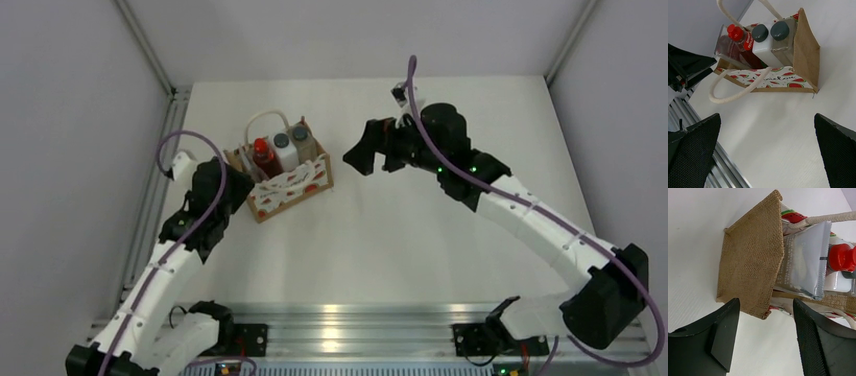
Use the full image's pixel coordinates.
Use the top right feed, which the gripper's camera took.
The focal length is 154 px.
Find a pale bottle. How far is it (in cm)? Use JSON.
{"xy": [780, 31], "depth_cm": 28.3}
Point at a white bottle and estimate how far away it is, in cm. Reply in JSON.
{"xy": [760, 33], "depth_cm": 30.6}
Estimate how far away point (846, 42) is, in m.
0.399
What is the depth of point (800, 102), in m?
0.416
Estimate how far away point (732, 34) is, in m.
0.315
